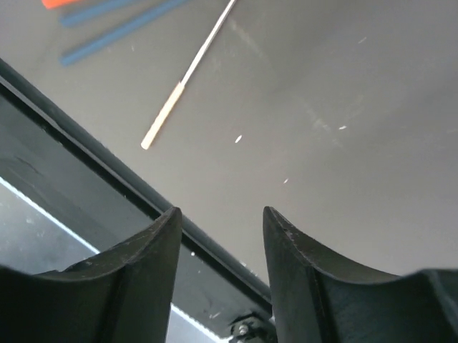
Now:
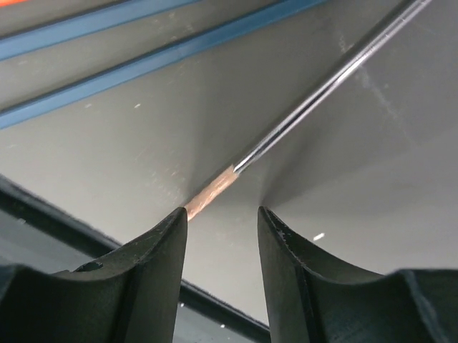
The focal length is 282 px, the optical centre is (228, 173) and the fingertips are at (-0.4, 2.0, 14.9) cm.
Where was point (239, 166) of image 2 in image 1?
[183, 80]
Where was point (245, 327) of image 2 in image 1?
[212, 258]
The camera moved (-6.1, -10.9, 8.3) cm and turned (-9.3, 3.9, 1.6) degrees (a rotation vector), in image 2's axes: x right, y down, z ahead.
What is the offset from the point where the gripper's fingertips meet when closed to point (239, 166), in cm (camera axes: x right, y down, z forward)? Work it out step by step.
Same point in image 1: (183, 80)
Lens distortion: small
Corrected for the turn = (183, 80) rotated by (9.3, -3.9, -1.6) degrees = (156, 26)
Disparity in y = 26 − 166 = -140 px
Pixels from centre = 26 − 173 = -147 px
Depth = (focal length × move down − pixels from centre × move ahead) / disparity = (282 × (-10.9) − (-147) × 8.3) / (-140) = (-3073.8 − (-1220.1)) / (-140) = -1853.7 / (-140) = 13.2 cm
Right of the camera = (x − centre x) × depth / focal length = (239 − 228) × 13.2 / 282 = 0.5 cm
Down from the camera = (y − centre y) × depth / focal length = (166 − 173) × 13.2 / 282 = -0.3 cm
Offset = (right, down, depth) − fingertips = (0.5, -0.3, 13.2) − (-0.4, 2.0, 14.9) = (0.9, -2.3, -1.7) cm
Between the fingers? no
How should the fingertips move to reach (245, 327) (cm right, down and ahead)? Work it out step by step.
Same point in image 1: (212, 258)
Lens distortion: small
Corrected for the turn = (212, 258) rotated by (9.3, -3.9, -1.6) degrees = (195, 211)
Disparity in y = 211 − 327 = -116 px
Pixels from centre = 211 − 173 = 38 px
Depth = (focal length × move down − pixels from centre × move ahead) / disparity = (282 × (-10.9) − 38 × 8.3) / (-116) = (-3073.8 − 315.4) / (-116) = -3389.2 / (-116) = 29.2 cm
Right of the camera ≈ 1.8 cm
Down from the camera ≈ 16.2 cm
Offset = (right, down, depth) − fingertips = (1.8, 16.2, 29.2) − (-0.4, 2.0, 14.9) = (2.2, 14.2, 14.3) cm
Between the fingers? no
